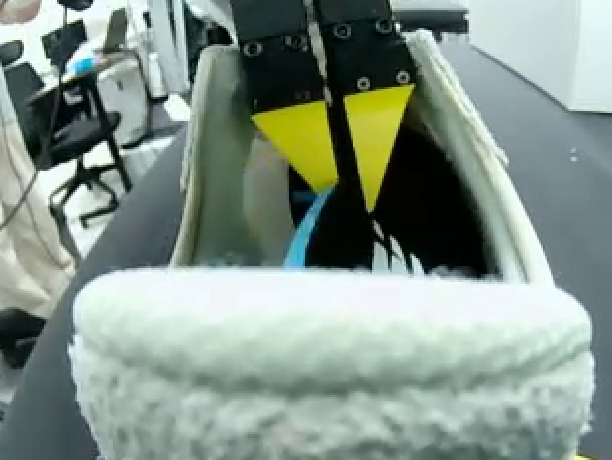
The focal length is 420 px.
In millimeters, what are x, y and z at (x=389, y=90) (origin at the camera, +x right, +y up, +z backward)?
(22, 40, -113)

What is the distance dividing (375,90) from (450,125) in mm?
24

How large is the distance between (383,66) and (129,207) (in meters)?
0.25

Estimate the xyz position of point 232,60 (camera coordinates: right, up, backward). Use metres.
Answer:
(-0.023, 0.050, -0.117)

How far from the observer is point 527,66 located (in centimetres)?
43.6

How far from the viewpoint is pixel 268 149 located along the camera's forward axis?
0.417 feet

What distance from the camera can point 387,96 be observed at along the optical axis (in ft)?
0.37

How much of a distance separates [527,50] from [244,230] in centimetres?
46.8

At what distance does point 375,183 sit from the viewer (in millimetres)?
120

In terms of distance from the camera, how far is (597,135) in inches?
11.80

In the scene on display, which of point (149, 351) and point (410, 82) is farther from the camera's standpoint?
point (410, 82)

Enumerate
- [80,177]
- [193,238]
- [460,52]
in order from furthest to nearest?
1. [80,177]
2. [460,52]
3. [193,238]

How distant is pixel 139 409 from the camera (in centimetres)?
4.4

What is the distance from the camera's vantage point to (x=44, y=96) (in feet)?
5.48

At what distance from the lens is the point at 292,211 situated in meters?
0.13

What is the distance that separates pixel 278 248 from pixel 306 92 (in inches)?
1.90

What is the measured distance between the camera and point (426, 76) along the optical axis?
11.0 cm

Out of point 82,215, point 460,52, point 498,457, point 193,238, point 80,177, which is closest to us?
point 498,457

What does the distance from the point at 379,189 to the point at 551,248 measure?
12.4cm

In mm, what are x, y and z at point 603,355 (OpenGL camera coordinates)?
(117, -47, -130)

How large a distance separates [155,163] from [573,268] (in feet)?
1.12

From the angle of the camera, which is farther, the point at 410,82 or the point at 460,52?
the point at 460,52

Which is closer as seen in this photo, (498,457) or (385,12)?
(498,457)
